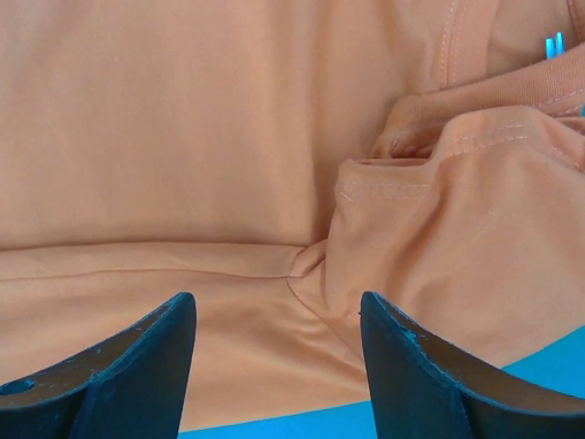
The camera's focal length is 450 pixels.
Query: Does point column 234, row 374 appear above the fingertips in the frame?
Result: no
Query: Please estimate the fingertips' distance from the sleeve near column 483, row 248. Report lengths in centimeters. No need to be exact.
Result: 11
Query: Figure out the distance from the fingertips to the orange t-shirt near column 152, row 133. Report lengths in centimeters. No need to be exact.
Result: 13
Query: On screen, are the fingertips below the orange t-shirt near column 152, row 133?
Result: yes
